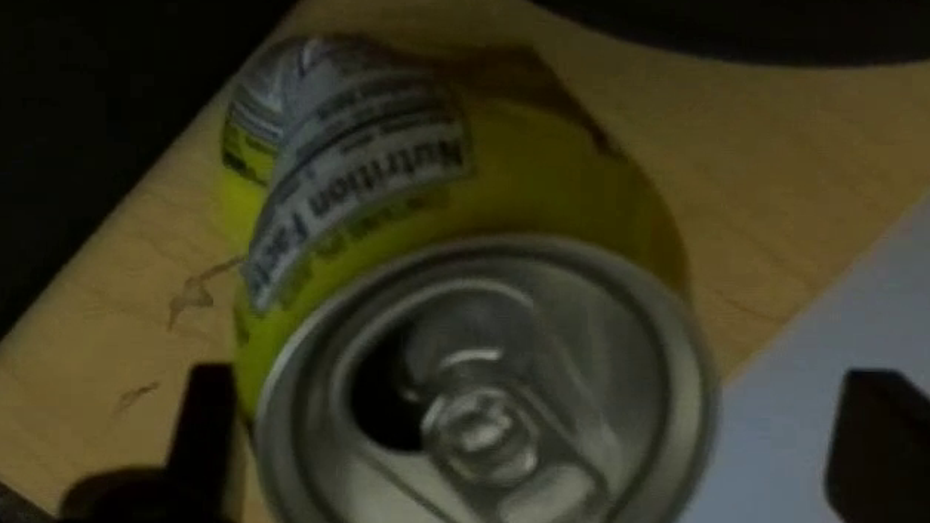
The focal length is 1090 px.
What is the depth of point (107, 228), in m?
0.247
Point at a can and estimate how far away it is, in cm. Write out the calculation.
Pixel: (479, 381)
Edges: (235, 341), (689, 308)
Size in pixels = √((689 - 235)² + (341 - 308)²) = 455 px
True size ≈ 5.7 cm
Distance = focal length × true size / size in pixels = 1090 × 5.7 / 455 = 13.7 cm
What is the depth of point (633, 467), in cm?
13.8
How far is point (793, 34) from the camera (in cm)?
17.7
